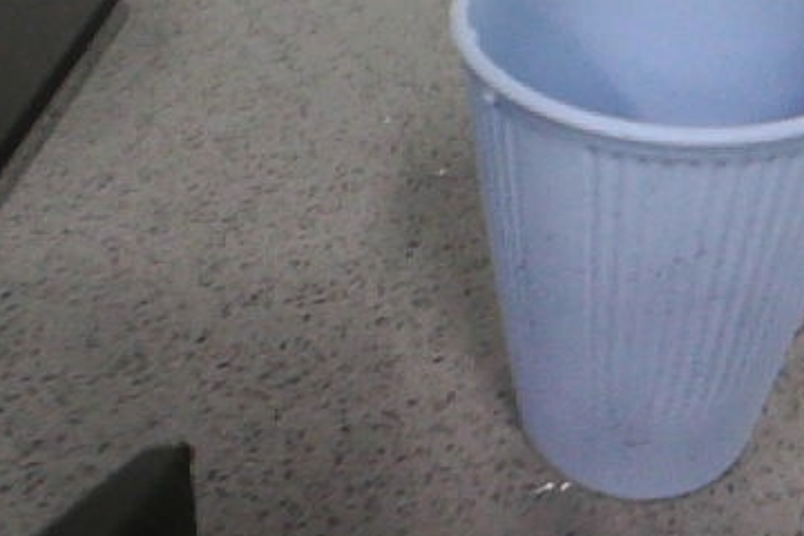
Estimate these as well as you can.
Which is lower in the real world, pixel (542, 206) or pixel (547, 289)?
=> pixel (547, 289)
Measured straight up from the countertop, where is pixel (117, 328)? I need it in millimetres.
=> 0 mm
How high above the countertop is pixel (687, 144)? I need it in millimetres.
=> 106 mm
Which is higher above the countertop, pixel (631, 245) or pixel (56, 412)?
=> pixel (631, 245)
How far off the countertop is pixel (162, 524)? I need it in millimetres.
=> 115 mm
